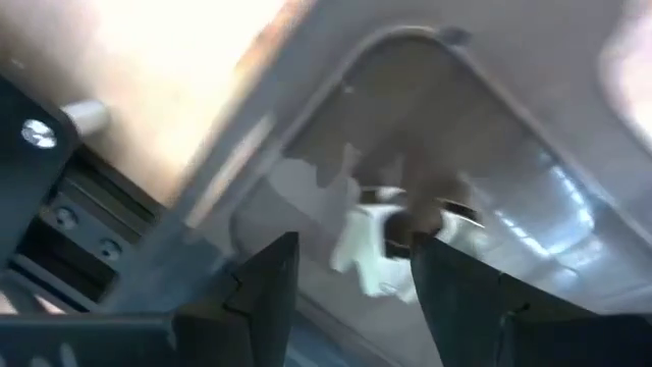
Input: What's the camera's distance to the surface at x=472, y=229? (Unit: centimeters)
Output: Approx. 12 cm.
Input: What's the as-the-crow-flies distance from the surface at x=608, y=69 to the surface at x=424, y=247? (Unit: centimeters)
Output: Approx. 8 cm.
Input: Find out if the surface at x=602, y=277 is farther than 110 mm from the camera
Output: Yes.
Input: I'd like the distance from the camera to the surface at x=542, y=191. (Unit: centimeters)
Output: Approx. 12 cm.
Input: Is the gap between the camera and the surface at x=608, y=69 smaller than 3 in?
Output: No.
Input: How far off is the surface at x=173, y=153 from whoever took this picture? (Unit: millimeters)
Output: Approx. 138 mm.
